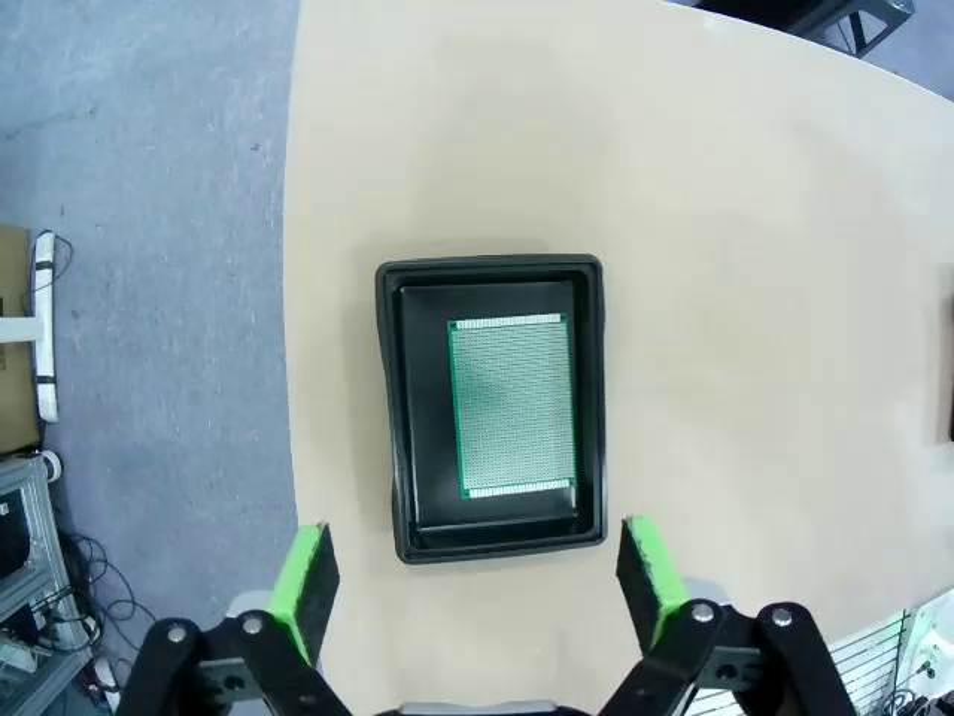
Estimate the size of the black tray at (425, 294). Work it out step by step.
Real size ≈ 18.9 cm
Edge pixels: (487, 258), (502, 555)
Size in the image = √((502 − 487)² + (555 − 258)²) = 297 px
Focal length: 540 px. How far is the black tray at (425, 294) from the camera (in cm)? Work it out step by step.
Distance = focal length × real size ÷ size in the image = 540 × 18.9 ÷ 297 = 34.4 cm
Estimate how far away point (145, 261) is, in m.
1.130
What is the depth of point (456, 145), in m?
0.340
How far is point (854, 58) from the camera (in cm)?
37.5
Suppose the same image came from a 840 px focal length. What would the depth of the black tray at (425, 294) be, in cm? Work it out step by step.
Distance = focal length × real size ÷ size in the image = 840 × 18.9 ÷ 297 = 53.5 cm
